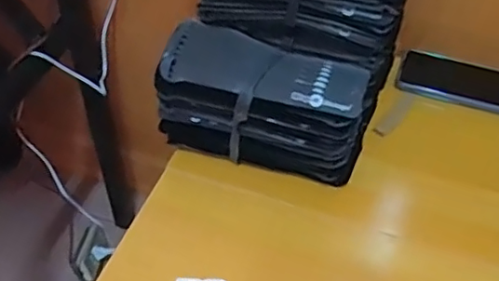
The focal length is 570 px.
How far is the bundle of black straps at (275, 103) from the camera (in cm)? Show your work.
Opposite edges: (155, 72), (363, 133)
Physical size ≈ 22.8 cm
Size in the image = sqrt((363 - 155)^2 + (133 - 72)^2) = 217 px
Depth = focal length * physical size / size in the image = 570 * 22.8 / 217 = 59.9 cm
